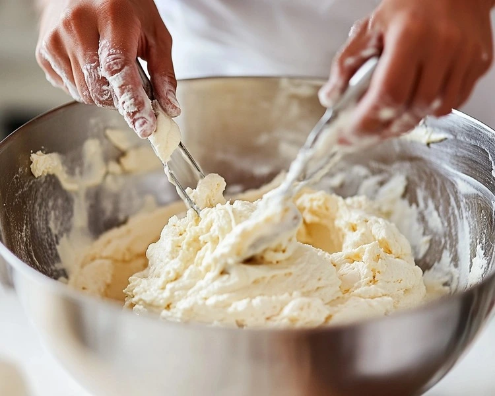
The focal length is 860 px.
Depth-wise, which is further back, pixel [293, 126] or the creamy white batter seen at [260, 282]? Pixel [293, 126]
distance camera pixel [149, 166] 789 mm
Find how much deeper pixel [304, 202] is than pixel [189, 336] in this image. 263 mm
